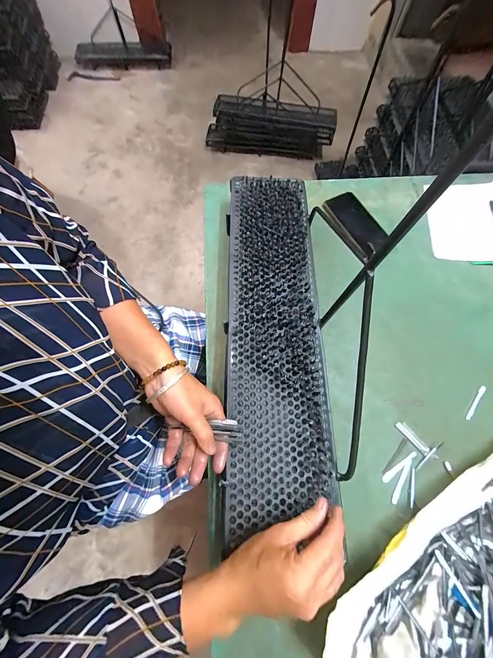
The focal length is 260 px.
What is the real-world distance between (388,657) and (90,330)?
0.505 meters

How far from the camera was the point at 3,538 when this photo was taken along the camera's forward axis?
198 mm

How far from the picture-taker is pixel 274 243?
1.439ft

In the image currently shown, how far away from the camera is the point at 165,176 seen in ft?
4.820

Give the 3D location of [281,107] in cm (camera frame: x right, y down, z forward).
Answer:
(19.4, -123.0, 143.9)

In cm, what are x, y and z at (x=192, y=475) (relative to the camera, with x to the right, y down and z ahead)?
(-6.3, 17.2, 30.3)

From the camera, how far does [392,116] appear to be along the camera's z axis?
1085 millimetres

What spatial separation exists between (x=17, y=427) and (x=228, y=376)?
0.231m

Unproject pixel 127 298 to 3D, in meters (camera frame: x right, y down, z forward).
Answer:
(-0.156, -0.040, 0.339)

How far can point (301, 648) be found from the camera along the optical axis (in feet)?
1.069

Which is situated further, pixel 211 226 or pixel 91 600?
pixel 211 226

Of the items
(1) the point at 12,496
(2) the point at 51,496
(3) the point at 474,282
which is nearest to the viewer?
(1) the point at 12,496

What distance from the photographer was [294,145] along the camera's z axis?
144.5 cm

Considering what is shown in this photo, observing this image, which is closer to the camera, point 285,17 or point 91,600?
point 91,600

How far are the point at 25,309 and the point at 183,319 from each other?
1.139 feet

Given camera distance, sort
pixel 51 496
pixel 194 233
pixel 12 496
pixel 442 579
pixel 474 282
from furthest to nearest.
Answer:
1. pixel 194 233
2. pixel 474 282
3. pixel 442 579
4. pixel 51 496
5. pixel 12 496

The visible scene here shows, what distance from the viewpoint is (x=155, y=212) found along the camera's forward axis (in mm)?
1402

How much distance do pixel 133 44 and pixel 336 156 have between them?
182.1cm

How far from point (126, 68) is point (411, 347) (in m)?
2.718

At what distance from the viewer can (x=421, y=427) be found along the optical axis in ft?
1.360

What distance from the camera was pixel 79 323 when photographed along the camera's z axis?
0.844 feet

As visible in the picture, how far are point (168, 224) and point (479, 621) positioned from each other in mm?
1528

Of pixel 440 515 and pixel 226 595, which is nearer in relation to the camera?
pixel 226 595
